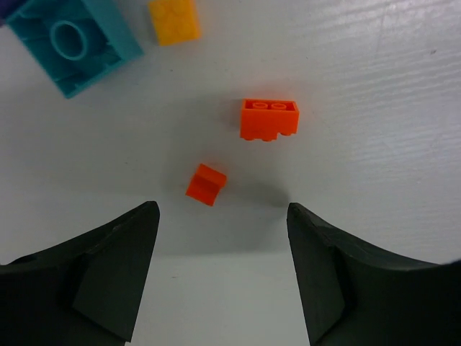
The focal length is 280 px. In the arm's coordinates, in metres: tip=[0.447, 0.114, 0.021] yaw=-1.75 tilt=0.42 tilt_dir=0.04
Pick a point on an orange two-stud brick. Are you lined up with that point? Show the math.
Orange two-stud brick: pixel (268, 119)
Going straight down, the gripper lands at: (224, 196)
Offset right in the image ≈ 0.021 m
Offset up in the image ≈ 0.050 m
Image right, in the arm's axes = (cos(yaw), sin(yaw)) = (cos(-1.75), sin(-1.75)) = (-0.178, -0.984)
Image up, in the arm's axes = (-sin(yaw), cos(yaw)) = (0.984, -0.178)
Move = offset right × image right + offset up × image up = 0.021 × (-0.178, -0.984) + 0.050 × (0.984, -0.178) = (0.045, -0.030) m
Goal = tip + move = (0.447, 0.114) + (0.045, -0.030) = (0.492, 0.084) m
Length of the move = √(0.045² + (-0.030)²) = 0.054 m
Lined up (within 0.02 m)? 0.054 ≥ 0.02, so no
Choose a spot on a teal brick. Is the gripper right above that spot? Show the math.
Teal brick: pixel (65, 43)
Going straight down, the gripper lands at: (224, 196)
Offset right in the image ≈ -0.057 m
Offset up in the image ≈ 0.080 m
Image right, in the arm's axes = (cos(yaw), sin(yaw)) = (cos(-1.75), sin(-1.75)) = (-0.178, -0.984)
Image up, in the arm's axes = (-sin(yaw), cos(yaw)) = (0.984, -0.178)
Move = offset right × image right + offset up × image up = -0.057 × (-0.178, -0.984) + 0.080 × (0.984, -0.178) = (0.089, 0.042) m
Goal = tip + move = (0.447, 0.114) + (0.089, 0.042) = (0.536, 0.156) m
Length of the move = √(0.089² + 0.042²) = 0.098 m
Lined up (within 0.02 m)? 0.098 ≥ 0.02, so no
